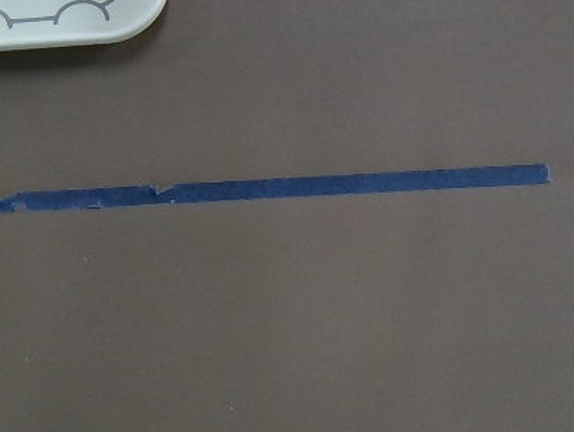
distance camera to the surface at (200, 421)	13.1 inches
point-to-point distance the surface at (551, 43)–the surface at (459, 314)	5.6 inches
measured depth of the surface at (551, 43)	13.0 inches
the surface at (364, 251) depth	13.1 inches
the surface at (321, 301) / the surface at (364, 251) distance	1.3 inches
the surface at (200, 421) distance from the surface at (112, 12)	8.2 inches
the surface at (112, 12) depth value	13.6 inches
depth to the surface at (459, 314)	12.9 inches
